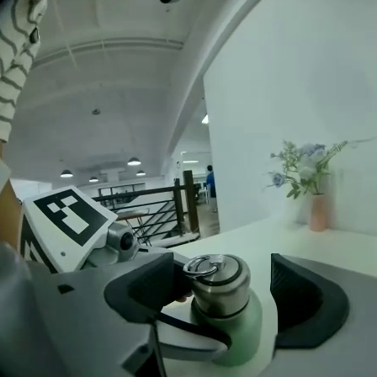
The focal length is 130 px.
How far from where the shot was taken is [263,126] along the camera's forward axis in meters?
0.519

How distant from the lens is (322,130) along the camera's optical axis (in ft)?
0.844

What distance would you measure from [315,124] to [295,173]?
0.687 feet

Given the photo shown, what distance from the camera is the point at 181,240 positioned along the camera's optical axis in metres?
2.099

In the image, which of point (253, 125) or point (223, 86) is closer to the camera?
point (253, 125)

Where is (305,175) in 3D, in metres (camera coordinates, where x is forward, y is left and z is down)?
(0.258, -0.321, -0.041)

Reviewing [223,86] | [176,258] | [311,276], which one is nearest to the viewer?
[311,276]

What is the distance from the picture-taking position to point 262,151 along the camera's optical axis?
1.817 feet

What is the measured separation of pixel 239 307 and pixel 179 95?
241.2 cm

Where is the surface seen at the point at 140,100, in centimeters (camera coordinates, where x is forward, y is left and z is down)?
(307.7, 136.5, -233.1)

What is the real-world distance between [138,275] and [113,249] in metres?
0.066

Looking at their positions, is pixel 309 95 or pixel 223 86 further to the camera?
pixel 223 86

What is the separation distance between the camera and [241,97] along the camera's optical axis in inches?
25.07

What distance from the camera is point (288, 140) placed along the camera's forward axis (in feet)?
1.307

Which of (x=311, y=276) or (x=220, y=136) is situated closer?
(x=311, y=276)

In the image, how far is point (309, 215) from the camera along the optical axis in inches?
13.24

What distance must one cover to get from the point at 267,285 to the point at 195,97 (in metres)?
1.938

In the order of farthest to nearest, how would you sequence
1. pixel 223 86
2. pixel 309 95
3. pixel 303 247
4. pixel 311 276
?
pixel 223 86 > pixel 309 95 > pixel 303 247 > pixel 311 276

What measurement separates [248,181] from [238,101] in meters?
0.518

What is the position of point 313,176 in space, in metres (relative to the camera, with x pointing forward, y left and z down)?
(0.240, -0.334, -0.038)

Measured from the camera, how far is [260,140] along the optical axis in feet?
1.828

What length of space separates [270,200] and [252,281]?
45.3 centimetres

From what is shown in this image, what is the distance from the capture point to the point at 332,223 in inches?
9.71
